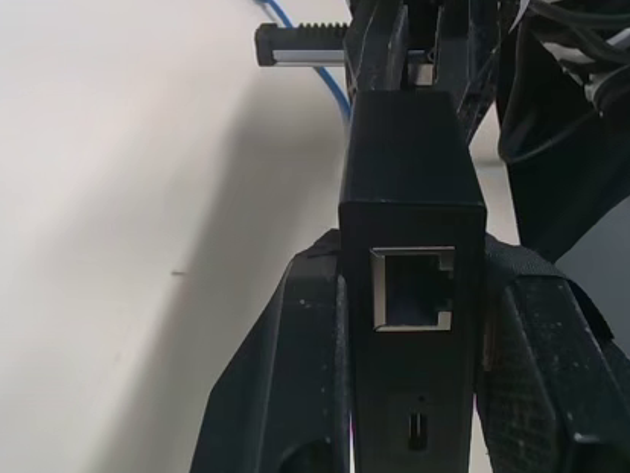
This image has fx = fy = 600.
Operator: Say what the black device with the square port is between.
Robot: Two dark gripper fingers
Operator: How far does the box at (x=408, y=294) lie from the point of view of this shot?
Robot: 3.1 inches.
Operator: I'd like to know how much farther pixel (x=265, y=142) is than pixel (x=349, y=63) from where the camera is.
Robot: 7.3 inches.
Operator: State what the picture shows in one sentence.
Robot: A gripper holds a black rectangular device with a square port in front of a pale surface, with cables in the background.
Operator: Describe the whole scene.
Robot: A black, box-shaped device with a metal-rimmed square port is held between two dark gripper fingers. Behind it are more black parts, a thin blue cable and some dark cables at the upper right. The surface in the background is mostly white, with a soft shadow across it.
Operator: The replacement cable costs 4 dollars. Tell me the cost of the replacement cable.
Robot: 4 dollars
